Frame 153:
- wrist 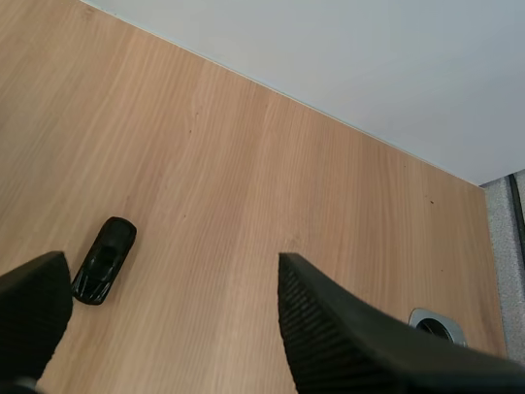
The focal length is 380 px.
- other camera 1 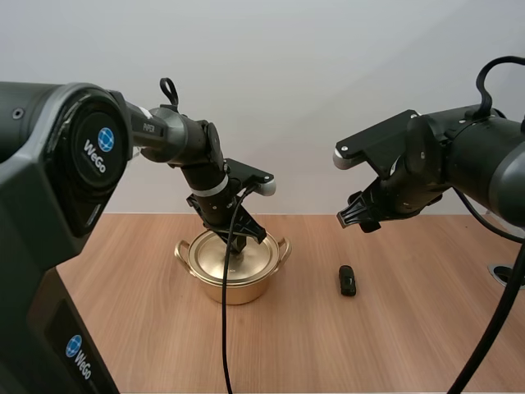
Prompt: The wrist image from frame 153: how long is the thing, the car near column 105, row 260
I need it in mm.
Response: About 68 mm

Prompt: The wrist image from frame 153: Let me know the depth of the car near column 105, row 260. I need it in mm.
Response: About 283 mm

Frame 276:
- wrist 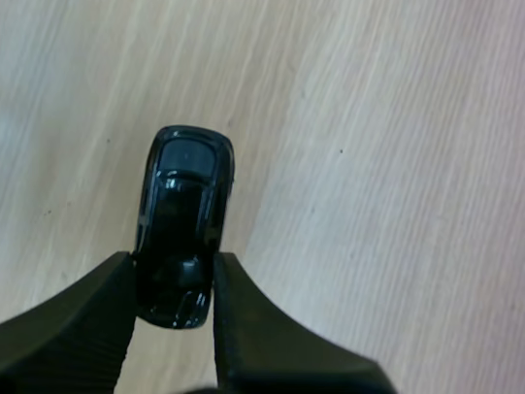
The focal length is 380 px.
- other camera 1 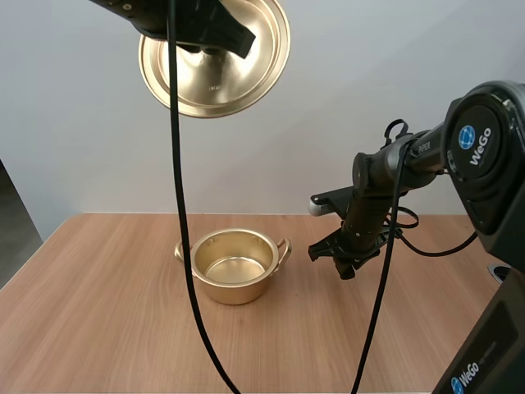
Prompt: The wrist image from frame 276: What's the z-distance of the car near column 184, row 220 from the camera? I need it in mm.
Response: About 117 mm

